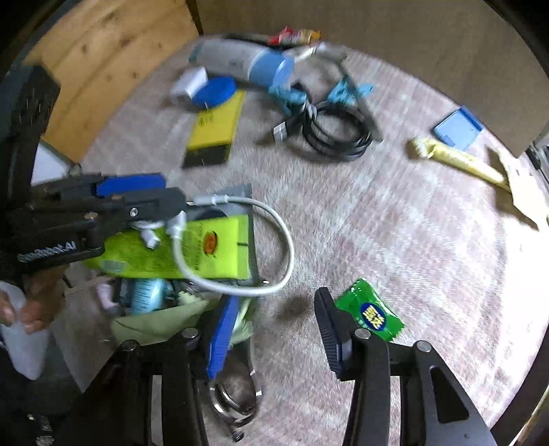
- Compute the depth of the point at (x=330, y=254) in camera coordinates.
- I'd estimate 13.4 cm.
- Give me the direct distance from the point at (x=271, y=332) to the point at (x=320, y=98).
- Close to 19.7 cm.
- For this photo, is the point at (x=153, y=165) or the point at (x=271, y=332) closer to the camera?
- The point at (x=271, y=332).
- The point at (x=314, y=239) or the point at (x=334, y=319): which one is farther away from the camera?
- The point at (x=314, y=239) is deeper.
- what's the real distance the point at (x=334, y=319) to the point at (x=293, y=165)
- About 11.3 cm apart.
